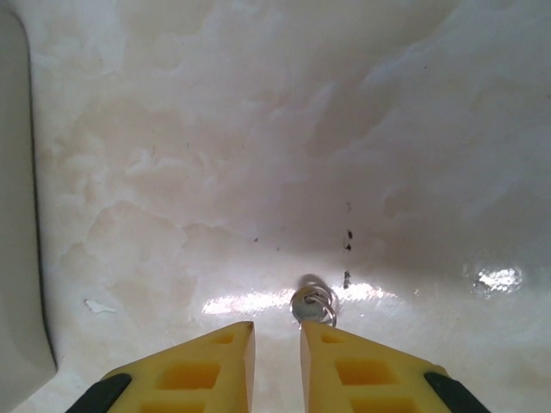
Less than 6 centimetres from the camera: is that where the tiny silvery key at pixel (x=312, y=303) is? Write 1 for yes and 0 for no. 0
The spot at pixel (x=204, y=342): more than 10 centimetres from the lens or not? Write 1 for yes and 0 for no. 0
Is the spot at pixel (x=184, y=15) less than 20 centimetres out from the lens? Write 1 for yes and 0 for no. 1
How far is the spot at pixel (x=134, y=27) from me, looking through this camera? About 11.1 centimetres
